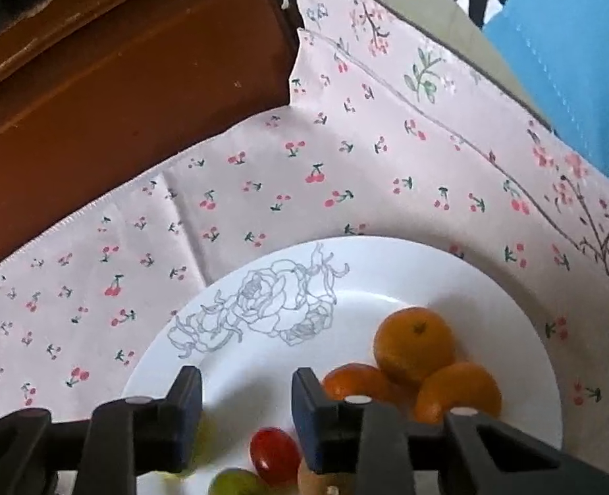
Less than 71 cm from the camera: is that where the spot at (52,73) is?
yes

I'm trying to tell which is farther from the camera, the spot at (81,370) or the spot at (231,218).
the spot at (231,218)

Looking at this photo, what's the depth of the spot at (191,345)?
25.3 cm

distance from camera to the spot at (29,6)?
28.1 cm

